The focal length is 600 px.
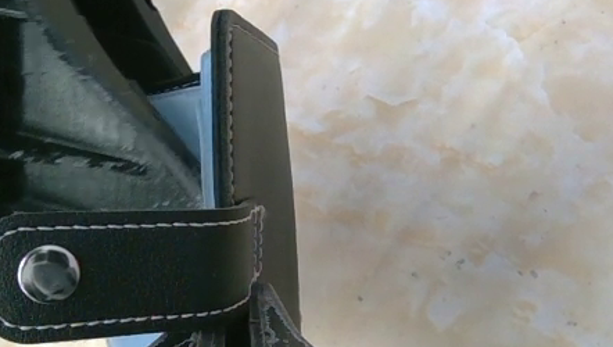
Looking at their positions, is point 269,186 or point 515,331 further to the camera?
point 515,331

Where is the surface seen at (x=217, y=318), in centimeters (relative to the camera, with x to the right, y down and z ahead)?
(-1.6, 2.6, 10.6)

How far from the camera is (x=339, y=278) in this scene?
0.272m

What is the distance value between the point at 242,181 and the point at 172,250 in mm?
31

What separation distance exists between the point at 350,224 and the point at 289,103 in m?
0.084

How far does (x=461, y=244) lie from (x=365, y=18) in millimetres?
138

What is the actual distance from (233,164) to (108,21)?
8.9cm

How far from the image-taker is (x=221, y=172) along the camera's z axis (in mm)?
123

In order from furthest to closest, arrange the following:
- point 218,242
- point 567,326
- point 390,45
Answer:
1. point 390,45
2. point 567,326
3. point 218,242

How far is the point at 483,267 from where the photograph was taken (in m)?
0.242

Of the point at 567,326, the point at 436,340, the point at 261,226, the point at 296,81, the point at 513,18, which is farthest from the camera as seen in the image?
the point at 296,81

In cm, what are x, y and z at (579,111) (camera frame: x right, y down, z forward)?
(10.7, -2.4, 24.9)

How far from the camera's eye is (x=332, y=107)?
31.4cm

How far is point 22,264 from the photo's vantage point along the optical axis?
87 mm

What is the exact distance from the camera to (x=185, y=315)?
10.1 centimetres

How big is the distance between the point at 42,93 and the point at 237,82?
0.057 metres

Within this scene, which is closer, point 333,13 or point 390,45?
point 390,45

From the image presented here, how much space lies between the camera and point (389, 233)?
0.881 feet

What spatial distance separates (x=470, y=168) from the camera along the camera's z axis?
0.262 m

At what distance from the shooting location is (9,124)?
0.504 ft

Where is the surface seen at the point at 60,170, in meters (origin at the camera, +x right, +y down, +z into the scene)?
(-0.064, -0.001, 0.150)

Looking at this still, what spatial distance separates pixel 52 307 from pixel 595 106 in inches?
8.82

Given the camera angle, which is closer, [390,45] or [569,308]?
[569,308]
